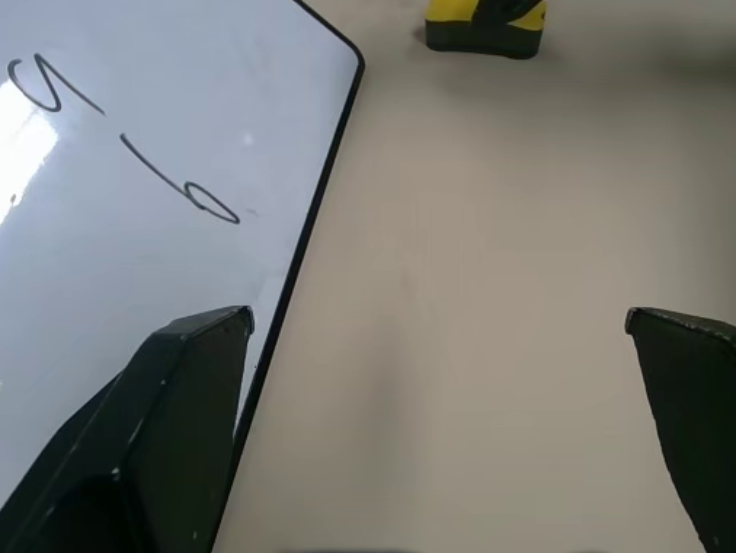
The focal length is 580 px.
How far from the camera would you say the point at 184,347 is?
Approx. 7.4 cm.

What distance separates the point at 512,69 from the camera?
Approx. 32.6 cm.

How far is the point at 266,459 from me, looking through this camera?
Approx. 20.9 cm.

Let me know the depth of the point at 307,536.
Approx. 19.2 cm.

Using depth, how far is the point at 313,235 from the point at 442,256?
Approx. 6.0 cm.

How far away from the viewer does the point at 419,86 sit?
Approx. 32.4 cm.

